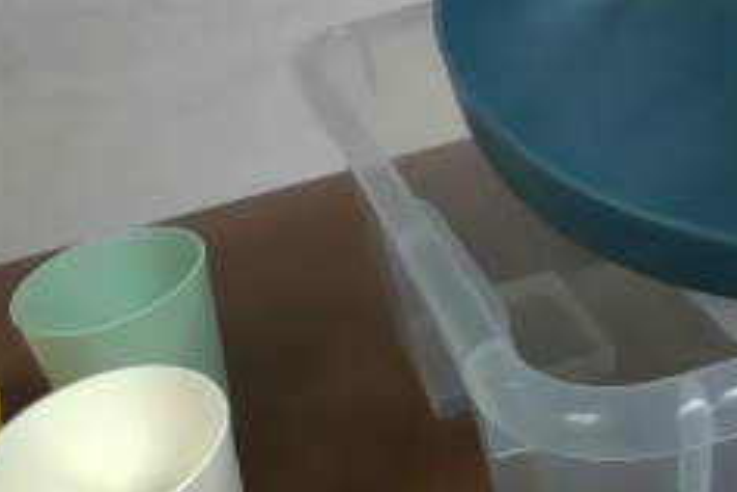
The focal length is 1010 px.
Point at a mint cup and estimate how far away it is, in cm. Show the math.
Position in the image: (79, 297)
Endpoints: (10, 308), (213, 308)
Apparent span = 213 - 10 = 203 px
True span ~ 7.7 cm
Depth = focal length * true span / apparent span = 1010 * 7.7 / 203 = 38.3 cm
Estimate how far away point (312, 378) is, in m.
0.443
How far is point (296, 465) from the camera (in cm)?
39.5
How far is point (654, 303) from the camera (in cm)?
42.3
